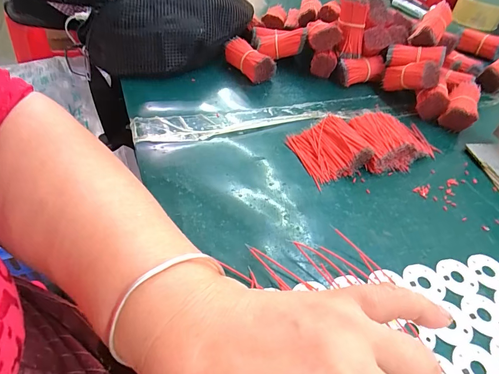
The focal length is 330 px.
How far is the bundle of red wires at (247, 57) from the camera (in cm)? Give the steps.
Opposite edges: (227, 42), (271, 77)
Real size ≈ 7.5 cm
Apparent size = √((271 − 227)² + (77 − 42)²) = 56 px
Distance = focal length × real size / apparent size = 330 × 7.5 / 56 = 44.2 cm
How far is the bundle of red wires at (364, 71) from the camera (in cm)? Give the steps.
Opposite edges: (338, 73), (384, 69)
Real size ≈ 6.4 cm
Apparent size = √((384 − 338)² + (73 − 69)²) = 46 px
Distance = focal length × real size / apparent size = 330 × 6.4 / 46 = 45.9 cm
